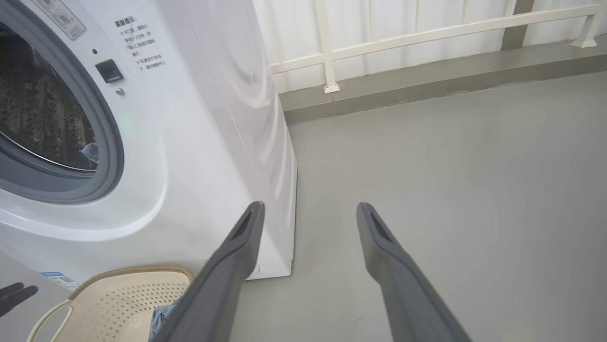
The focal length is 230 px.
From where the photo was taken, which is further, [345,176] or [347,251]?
[345,176]

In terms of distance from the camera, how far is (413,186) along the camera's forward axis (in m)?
0.587

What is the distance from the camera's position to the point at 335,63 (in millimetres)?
1050

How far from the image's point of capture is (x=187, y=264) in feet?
1.420

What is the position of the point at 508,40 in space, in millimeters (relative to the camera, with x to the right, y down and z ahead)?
(937, -592, 1003)

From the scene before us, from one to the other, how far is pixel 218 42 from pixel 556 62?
119.6 cm

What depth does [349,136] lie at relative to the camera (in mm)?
848

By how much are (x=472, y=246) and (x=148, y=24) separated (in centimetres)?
58.0

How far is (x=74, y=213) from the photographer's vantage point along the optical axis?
377 mm

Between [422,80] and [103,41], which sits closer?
[103,41]

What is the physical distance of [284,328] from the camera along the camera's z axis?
0.398 m

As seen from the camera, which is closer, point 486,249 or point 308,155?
point 486,249

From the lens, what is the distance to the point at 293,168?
66.5cm

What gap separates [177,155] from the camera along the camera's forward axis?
0.282 meters

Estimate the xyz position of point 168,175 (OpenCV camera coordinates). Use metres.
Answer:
(-0.177, 0.007, 0.303)

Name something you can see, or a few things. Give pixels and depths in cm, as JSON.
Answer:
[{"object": "white railing", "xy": [426, 37], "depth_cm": 92.6}]

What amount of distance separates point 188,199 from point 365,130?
0.685 m

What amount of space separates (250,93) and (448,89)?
854 mm
